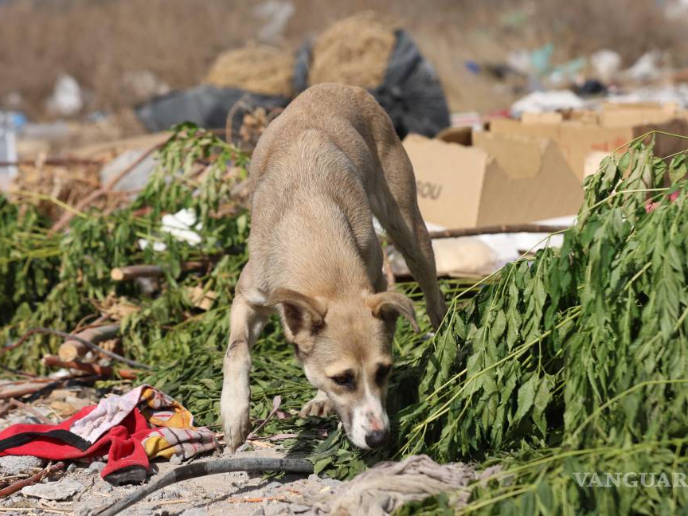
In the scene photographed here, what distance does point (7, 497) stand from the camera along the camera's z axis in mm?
4281

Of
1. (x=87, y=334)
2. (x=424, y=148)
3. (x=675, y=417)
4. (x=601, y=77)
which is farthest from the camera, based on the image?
(x=601, y=77)

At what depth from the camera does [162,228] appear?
271 inches

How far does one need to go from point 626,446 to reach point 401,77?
956 centimetres

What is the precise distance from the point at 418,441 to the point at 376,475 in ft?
0.99

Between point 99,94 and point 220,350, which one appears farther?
point 99,94

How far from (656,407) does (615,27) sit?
19.1 meters

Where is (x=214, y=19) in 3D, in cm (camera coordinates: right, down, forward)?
(-312, -575, 2142)

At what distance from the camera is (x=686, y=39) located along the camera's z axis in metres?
20.8

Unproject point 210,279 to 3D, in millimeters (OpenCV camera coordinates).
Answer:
(-987, 156, 6569)

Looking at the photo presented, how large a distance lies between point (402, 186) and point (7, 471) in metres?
2.80

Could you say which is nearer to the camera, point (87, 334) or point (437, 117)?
point (87, 334)

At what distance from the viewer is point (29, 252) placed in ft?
23.1

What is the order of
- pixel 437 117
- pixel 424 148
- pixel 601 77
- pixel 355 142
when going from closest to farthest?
pixel 355 142 < pixel 424 148 < pixel 437 117 < pixel 601 77

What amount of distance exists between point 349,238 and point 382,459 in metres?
1.12

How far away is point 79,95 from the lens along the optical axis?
19.6 meters

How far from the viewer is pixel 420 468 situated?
3782mm

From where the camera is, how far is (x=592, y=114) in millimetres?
9247

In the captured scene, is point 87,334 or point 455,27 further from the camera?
point 455,27

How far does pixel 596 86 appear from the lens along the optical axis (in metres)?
15.3

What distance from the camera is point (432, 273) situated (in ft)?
18.1

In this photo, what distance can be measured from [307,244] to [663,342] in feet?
5.87

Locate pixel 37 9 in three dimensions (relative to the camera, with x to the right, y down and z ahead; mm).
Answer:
(-8044, -6538, 23232)
